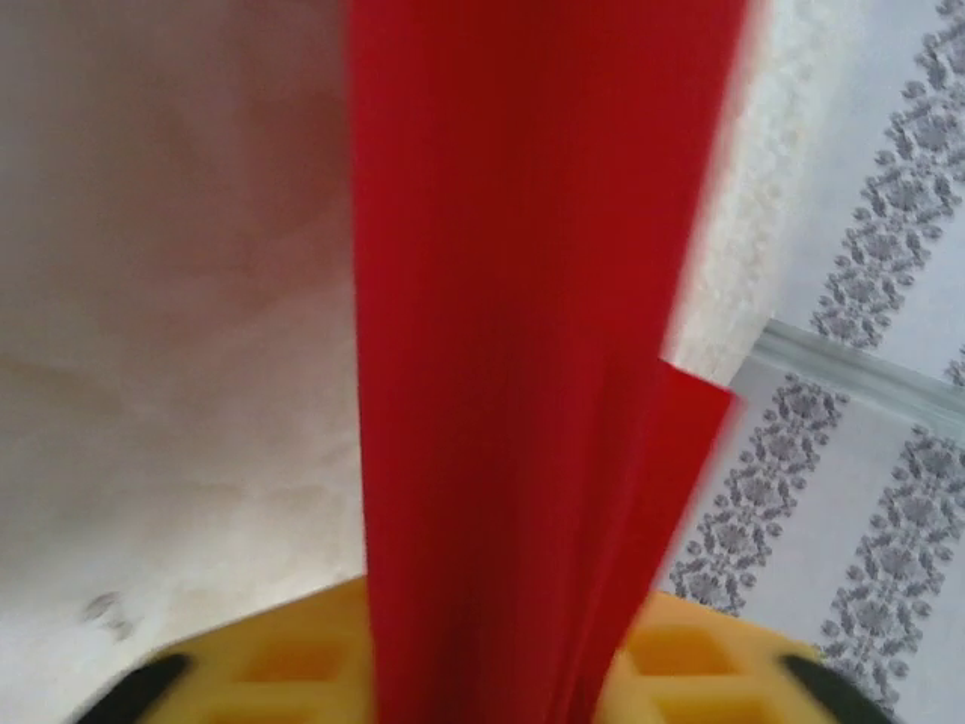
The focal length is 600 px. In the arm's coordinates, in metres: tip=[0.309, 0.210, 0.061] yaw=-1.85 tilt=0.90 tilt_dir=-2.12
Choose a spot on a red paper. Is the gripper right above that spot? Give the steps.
Red paper: at (513, 376)
Where the gripper would land: (272, 432)
Error right in the image ≈ 0.004 m
Error up in the image ≈ 0.042 m
Image right, in the arm's axes = (cos(yaw), sin(yaw)) = (cos(-1.85), sin(-1.85)) = (-0.276, -0.961)
Image up, in the arm's axes = (-sin(yaw), cos(yaw)) = (0.961, -0.276)
Move = error right × image right + error up × image up = 0.004 × (-0.276, -0.961) + 0.042 × (0.961, -0.276) = (0.039, -0.015) m
Goal = tip + move = (0.309, 0.210) + (0.039, -0.015) = (0.348, 0.195) m
Length of the move = √(0.039² + (-0.015)²) = 0.042 m
Lined up (within 0.02 m)? 0.042 ≥ 0.02, so no
